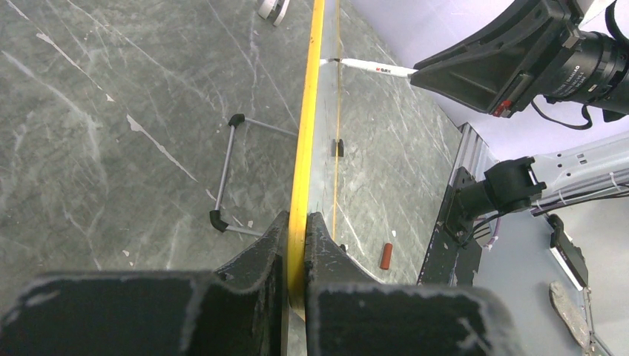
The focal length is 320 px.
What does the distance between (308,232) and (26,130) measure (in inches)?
12.17

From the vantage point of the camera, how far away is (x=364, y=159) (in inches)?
21.10

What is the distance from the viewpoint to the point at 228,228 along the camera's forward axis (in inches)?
13.72

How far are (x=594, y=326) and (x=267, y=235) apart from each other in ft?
3.748

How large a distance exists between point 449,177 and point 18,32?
0.702 meters

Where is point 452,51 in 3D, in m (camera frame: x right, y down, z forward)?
(0.134, -0.124, 0.306)

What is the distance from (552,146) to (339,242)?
0.674m

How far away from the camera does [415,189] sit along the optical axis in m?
0.588

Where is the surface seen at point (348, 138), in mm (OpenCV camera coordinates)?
(59, -70, 536)

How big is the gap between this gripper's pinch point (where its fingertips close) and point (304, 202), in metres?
0.029

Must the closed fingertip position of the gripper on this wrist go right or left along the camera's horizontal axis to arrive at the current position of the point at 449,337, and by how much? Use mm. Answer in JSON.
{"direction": "right", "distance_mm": 19}

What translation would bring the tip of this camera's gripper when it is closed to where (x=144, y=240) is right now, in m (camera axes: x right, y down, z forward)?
(-0.154, 0.040, 0.151)

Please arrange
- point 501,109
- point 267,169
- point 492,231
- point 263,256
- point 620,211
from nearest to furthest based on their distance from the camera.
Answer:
point 263,256, point 501,109, point 267,169, point 492,231, point 620,211

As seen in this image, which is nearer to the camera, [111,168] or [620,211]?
[111,168]

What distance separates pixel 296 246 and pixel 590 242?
1162 mm

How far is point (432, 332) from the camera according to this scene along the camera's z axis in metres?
0.030

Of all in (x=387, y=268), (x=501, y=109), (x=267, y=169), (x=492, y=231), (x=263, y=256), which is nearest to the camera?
(x=263, y=256)

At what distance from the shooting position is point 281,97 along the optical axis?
0.480 metres

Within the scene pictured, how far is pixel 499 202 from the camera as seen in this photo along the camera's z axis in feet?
1.838

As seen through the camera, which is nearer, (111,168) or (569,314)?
(111,168)

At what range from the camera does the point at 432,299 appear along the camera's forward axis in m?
0.031

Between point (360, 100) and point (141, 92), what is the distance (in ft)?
1.234

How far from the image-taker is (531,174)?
531 millimetres

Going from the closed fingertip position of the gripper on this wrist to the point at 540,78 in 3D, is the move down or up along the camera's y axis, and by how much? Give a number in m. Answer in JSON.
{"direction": "up", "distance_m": 0.103}

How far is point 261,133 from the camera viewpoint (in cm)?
43.0

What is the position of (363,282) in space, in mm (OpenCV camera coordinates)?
(11, 23, 72)

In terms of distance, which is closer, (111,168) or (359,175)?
(111,168)
